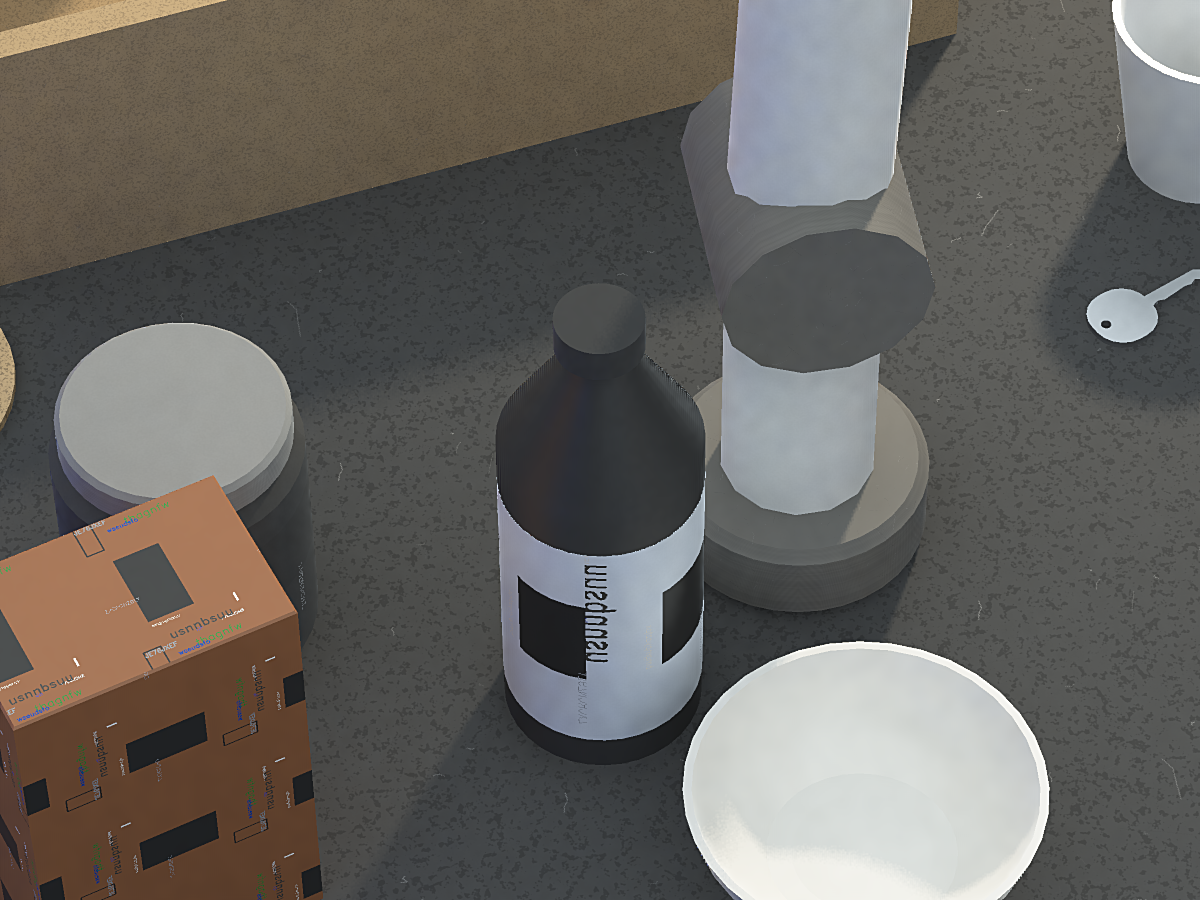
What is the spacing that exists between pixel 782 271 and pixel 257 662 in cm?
21.8

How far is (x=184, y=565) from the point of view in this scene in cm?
159.2

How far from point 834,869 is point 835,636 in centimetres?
10.3

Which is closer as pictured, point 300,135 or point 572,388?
point 572,388

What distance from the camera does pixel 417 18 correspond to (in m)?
1.850

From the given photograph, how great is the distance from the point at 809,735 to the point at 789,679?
2.3 cm

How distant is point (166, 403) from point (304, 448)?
0.165ft

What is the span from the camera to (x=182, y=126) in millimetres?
1851

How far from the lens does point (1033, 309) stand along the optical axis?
187.1 centimetres

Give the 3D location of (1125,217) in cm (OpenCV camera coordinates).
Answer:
(20.0, -8.8, 190.0)

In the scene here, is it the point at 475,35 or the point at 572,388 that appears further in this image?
the point at 475,35

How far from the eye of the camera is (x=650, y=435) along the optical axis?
5.344 feet

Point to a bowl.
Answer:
(865, 780)

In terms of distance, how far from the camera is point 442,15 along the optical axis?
1.853m

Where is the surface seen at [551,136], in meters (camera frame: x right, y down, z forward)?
(-0.019, -0.121, 1.925)

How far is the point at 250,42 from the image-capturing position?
1829 mm

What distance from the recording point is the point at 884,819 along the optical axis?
172.1 centimetres

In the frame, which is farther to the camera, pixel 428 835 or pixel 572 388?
pixel 428 835
